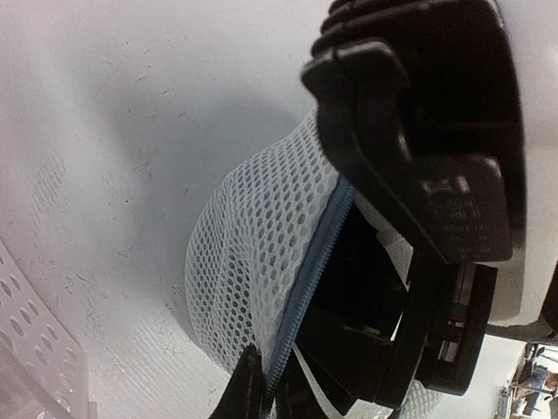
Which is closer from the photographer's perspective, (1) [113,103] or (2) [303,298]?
(2) [303,298]

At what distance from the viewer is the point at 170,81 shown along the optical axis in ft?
0.55

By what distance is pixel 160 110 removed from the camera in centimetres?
16.4

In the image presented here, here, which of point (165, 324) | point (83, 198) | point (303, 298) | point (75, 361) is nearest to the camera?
point (303, 298)

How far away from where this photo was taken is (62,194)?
0.13 meters

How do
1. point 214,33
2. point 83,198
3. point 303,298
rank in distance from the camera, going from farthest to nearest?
point 214,33
point 83,198
point 303,298

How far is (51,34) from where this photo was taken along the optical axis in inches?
4.88

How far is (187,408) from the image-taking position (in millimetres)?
162

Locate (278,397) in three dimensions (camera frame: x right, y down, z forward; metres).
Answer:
(0.000, 0.050, 0.069)

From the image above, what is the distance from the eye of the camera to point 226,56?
7.35 inches

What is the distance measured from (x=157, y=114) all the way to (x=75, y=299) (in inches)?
4.64

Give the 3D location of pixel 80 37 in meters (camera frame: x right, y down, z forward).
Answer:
(-0.123, -0.106, 0.134)

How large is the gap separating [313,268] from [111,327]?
0.444 feet

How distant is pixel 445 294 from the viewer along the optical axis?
0.08 metres

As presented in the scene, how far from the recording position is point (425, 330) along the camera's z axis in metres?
0.08

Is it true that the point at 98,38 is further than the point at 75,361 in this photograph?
Yes

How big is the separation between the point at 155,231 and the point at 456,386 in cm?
16.1

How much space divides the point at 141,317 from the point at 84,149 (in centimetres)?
10.1

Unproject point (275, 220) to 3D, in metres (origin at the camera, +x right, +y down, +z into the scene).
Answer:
(-0.001, 0.003, 0.091)

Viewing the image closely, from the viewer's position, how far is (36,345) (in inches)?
3.21

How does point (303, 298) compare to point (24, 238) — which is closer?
point (303, 298)

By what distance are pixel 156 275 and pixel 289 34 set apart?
20.6 centimetres

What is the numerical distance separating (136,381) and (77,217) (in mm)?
104
